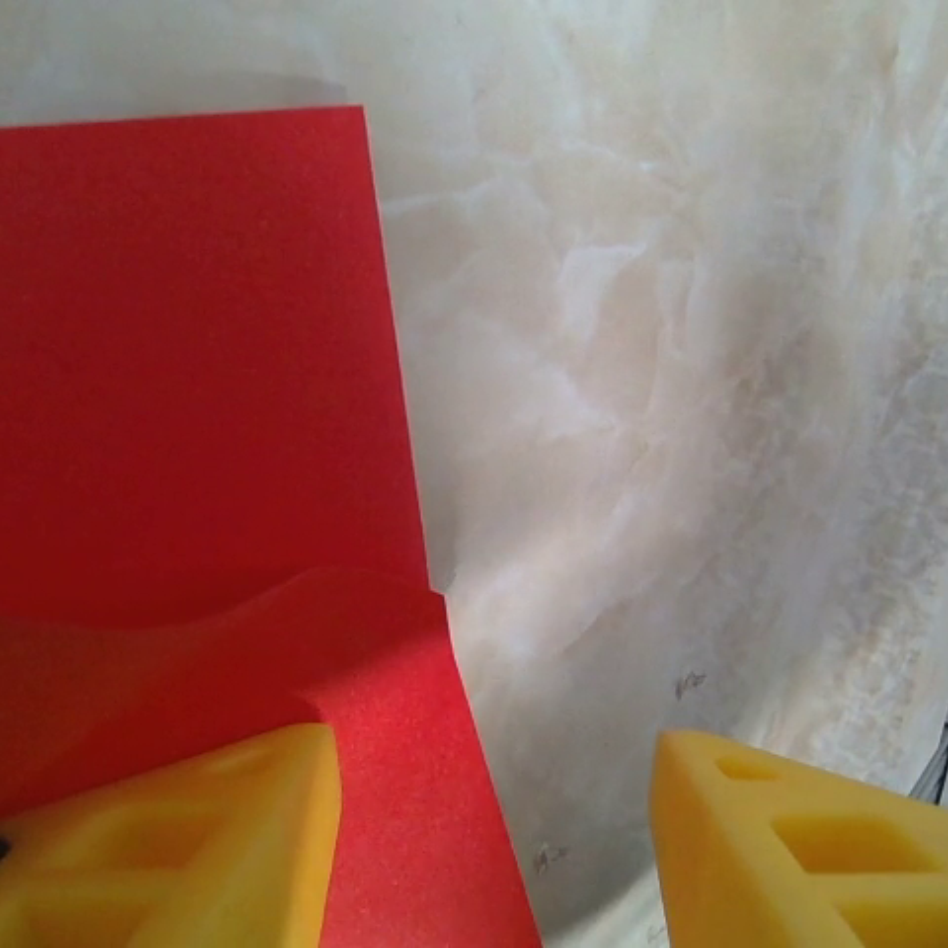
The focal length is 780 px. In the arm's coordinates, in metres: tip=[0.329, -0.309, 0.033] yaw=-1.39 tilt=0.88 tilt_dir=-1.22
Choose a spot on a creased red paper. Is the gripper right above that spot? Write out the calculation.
Creased red paper: pixel (127, 358)
Spot straight below the gripper: (401, 711)
Error right in the image ≈ -0.029 m
Error up in the image ≈ 0.051 m
Image right, in the arm's axes = (cos(yaw), sin(yaw)) = (cos(-1.39), sin(-1.39)) = (0.180, -0.984)
Image up, in the arm's axes = (-sin(yaw), cos(yaw)) = (0.984, 0.180)
Move = error right × image right + error up × image up = -0.029 × (0.180, -0.984) + 0.051 × (0.984, 0.180) = (0.045, 0.038) m
Goal = tip + move = (0.329, -0.309) + (0.045, 0.038) = (0.374, -0.271) m
Length of the move = √(0.045² + 0.038²) = 0.059 m
Lined up (within 0.02 m)? 0.059 ≥ 0.02, so no
